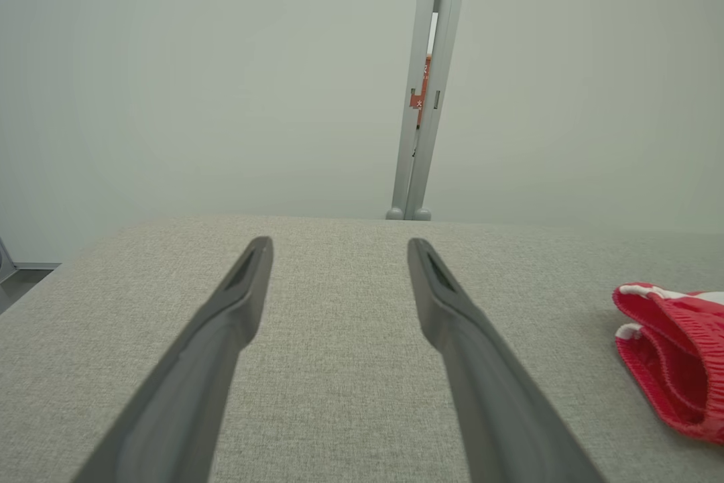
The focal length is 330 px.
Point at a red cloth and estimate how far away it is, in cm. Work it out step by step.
Pixel: (688, 346)
Opposite edges: (685, 294), (685, 435)
Size in pixels = 435 − 294 = 141 px
Physical size ≈ 8.8 cm
Distance = focal length × physical size / size in pixels = 330 × 8.8 / 141 = 20.6 cm
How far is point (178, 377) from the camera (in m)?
0.06
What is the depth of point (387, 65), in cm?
62.2
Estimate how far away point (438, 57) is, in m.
0.62
